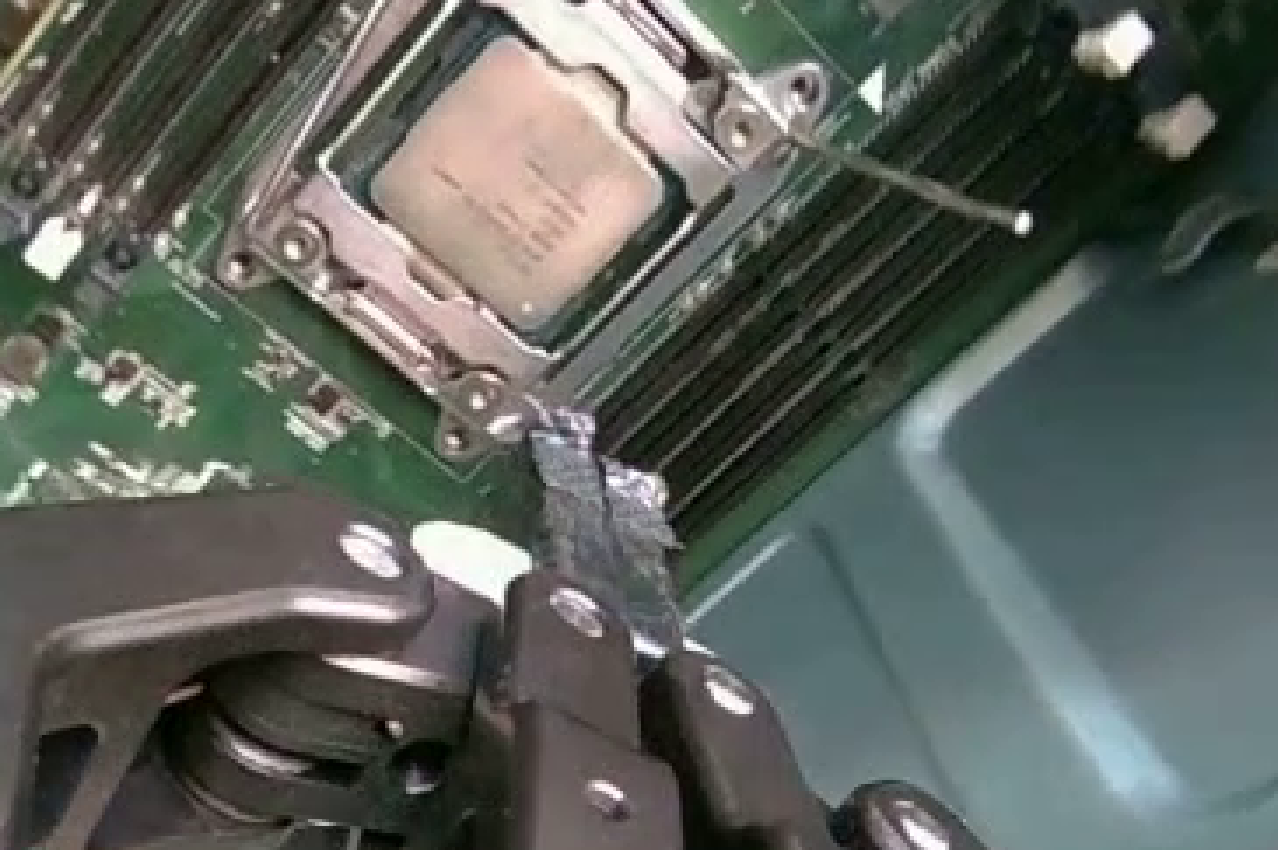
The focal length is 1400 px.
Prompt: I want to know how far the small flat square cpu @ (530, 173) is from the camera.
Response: 25.0 cm.

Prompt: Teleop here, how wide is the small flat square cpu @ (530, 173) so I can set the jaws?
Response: 4.3 cm.

